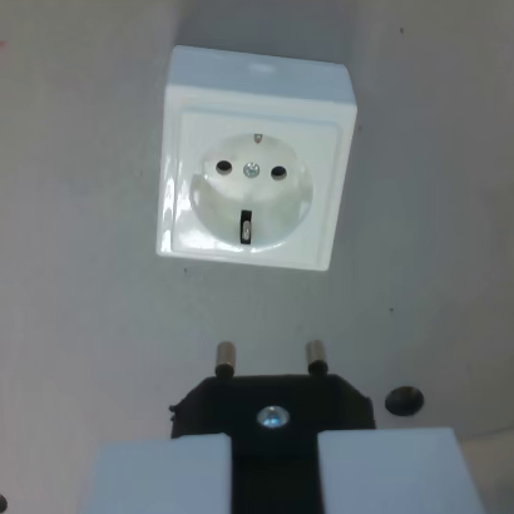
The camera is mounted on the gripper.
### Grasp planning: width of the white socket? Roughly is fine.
6 centimeters

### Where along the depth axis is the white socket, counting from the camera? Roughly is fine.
24 centimeters

